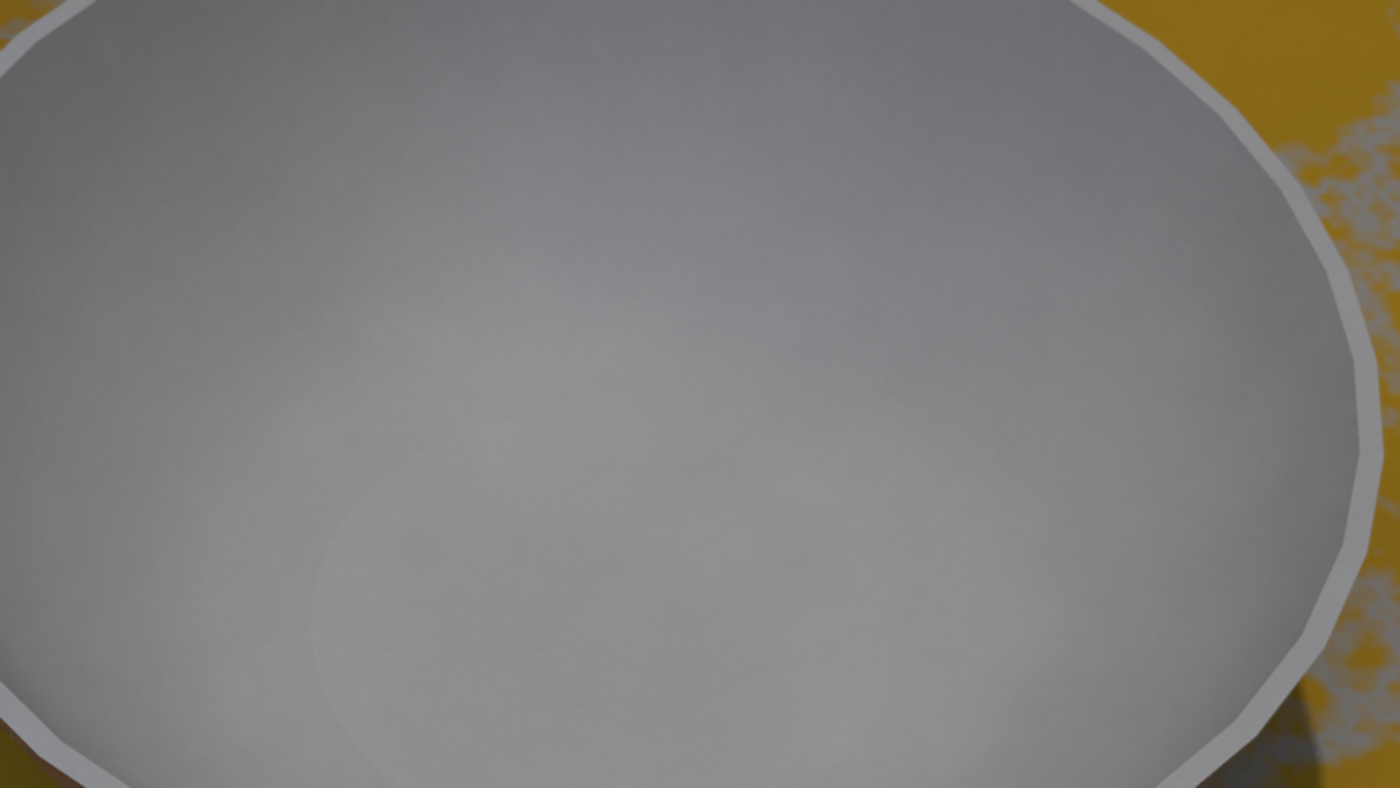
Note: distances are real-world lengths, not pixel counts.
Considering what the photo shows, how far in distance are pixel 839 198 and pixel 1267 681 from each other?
0.133m

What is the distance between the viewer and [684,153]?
481 mm

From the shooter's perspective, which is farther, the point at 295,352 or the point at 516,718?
the point at 295,352

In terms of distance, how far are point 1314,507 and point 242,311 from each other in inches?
6.18

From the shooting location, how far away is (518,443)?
18.42 inches

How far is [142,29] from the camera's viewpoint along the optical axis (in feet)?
1.467

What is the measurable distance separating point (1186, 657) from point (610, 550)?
88 mm

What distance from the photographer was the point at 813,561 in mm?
456

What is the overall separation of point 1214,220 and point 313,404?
0.132 m

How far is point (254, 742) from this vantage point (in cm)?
42.3

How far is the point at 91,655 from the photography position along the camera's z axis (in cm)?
41.1

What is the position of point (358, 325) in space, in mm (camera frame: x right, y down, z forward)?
(-50, -10, 470)

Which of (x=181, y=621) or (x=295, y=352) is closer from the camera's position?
(x=181, y=621)

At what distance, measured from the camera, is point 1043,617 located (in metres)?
0.439

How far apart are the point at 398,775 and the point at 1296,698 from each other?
0.417 feet

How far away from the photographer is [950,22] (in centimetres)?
46.7

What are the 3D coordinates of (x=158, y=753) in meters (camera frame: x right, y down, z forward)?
(-0.068, 0.045, 0.404)

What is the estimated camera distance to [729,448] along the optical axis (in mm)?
470

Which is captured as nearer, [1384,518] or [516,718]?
[516,718]

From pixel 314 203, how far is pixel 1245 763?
0.156 metres

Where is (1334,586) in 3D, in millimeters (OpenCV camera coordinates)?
(76, 23, 380)
